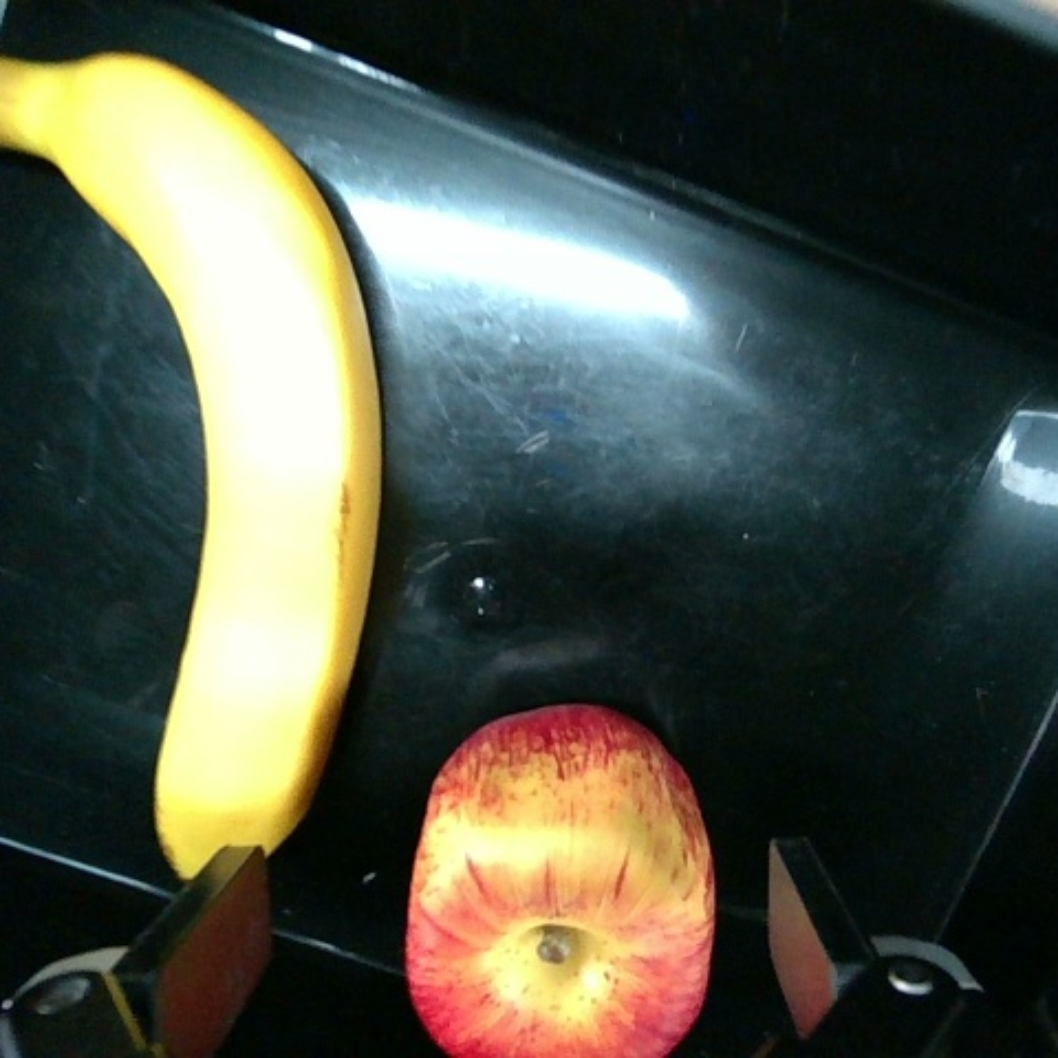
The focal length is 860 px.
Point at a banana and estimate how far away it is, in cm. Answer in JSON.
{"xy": [230, 225], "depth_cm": 16.8}
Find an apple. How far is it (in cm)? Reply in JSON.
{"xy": [558, 942], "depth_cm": 16.5}
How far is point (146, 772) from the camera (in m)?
0.226
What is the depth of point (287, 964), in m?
0.230
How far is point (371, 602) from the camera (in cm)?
21.7
